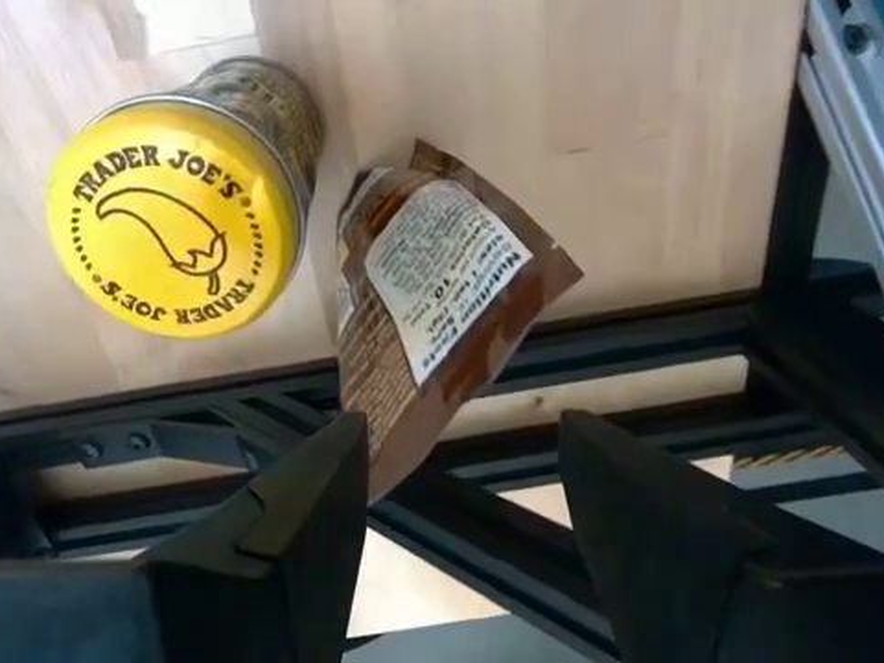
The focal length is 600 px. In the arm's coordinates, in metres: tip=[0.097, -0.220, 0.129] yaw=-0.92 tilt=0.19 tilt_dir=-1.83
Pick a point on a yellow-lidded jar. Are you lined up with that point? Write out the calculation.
Yellow-lidded jar: at (181, 185)
Where the gripper would land: (436, 377)
Gap right in the image ~ -0.048 m
Gap up in the image ~ 0.042 m
Image right, in the arm's axes = (cos(yaw), sin(yaw)) = (cos(-0.92), sin(-0.92)) = (0.606, -0.796)
Image up, in the arm's axes = (-sin(yaw), cos(yaw)) = (0.796, 0.606)
Move = gap right * image right + gap up * image up = -0.048 * (0.606, -0.796) + 0.042 * (0.796, 0.606) = (0.004, 0.064) m
Goal = tip + move = (0.097, -0.220) + (0.004, 0.064) = (0.101, -0.156) m
Distance to move = sqrt(0.004**2 + 0.064**2) = 0.064 m
Lined up (within 0.02 m)? 0.064 >= 0.02, so no
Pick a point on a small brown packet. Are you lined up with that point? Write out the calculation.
Small brown packet: at (455, 269)
Where the gripper would land: (436, 377)
Gap right in the image ~ 0.008 m
Gap up in the image ~ 0.015 m
Image right, in the arm's axes = (cos(yaw), sin(yaw)) = (cos(-0.92), sin(-0.92)) = (0.606, -0.796)
Image up, in the arm's axes = (-sin(yaw), cos(yaw)) = (0.796, 0.606)
Move = gap right * image right + gap up * image up = 0.008 * (0.606, -0.796) + 0.015 * (0.796, 0.606) = (0.017, 0.003) m
Goal = tip + move = (0.097, -0.220) + (0.017, 0.003) = (0.114, -0.217) m
Distance to move = sqrt(0.017**2 + 0.003**2) = 0.017 m
Lined up (within 0.02 m)? 0.017 < 0.02, so yes
